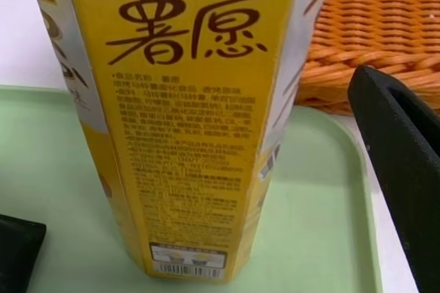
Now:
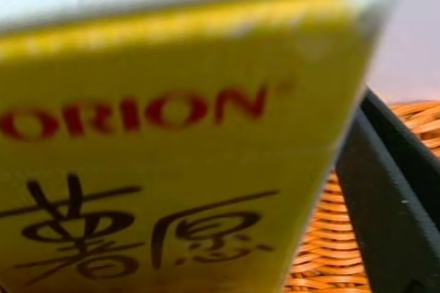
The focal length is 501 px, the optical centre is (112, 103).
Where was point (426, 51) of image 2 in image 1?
out of view
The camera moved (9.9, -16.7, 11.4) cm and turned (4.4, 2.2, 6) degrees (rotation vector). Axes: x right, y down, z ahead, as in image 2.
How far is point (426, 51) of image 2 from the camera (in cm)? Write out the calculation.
Same point in image 1: out of view, so can't triangulate
Depth ≈ 18.2 cm
